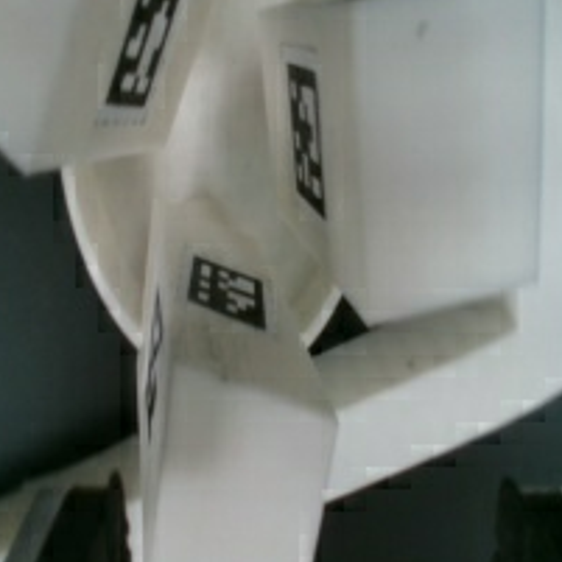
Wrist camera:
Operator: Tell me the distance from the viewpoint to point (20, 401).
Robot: Approximately 7.3 in.
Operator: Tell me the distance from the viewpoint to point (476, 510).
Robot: Approximately 8.3 in.
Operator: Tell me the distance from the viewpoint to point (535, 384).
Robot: Approximately 6.5 in.
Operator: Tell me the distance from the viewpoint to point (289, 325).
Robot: Approximately 4.6 in.
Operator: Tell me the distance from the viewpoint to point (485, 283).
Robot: Approximately 3.4 in.
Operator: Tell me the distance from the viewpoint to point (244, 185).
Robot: Approximately 6.5 in.
